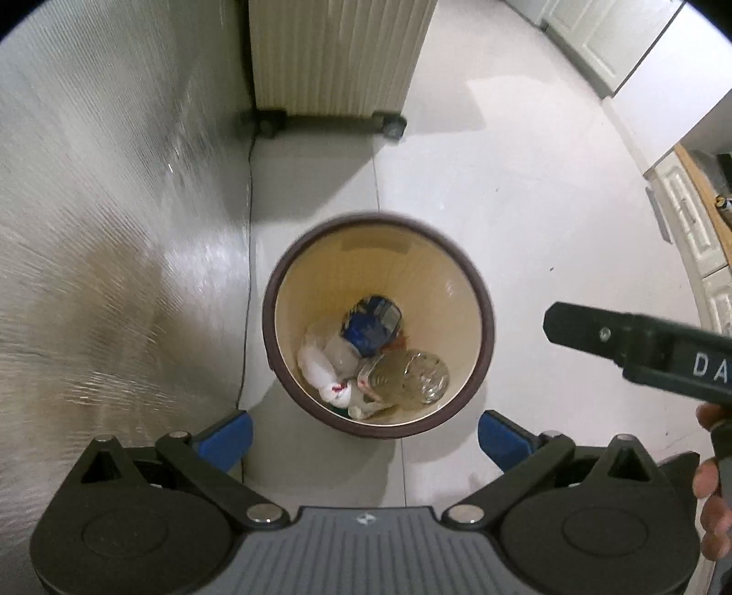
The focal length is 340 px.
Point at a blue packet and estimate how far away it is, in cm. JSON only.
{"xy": [372, 323], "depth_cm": 52.8}
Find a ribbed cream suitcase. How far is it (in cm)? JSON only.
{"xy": [321, 56], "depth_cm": 51.1}
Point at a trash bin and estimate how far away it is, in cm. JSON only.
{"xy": [352, 256], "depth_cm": 43.7}
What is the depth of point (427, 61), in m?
0.898
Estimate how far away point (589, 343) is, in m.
0.123
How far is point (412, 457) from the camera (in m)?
0.570
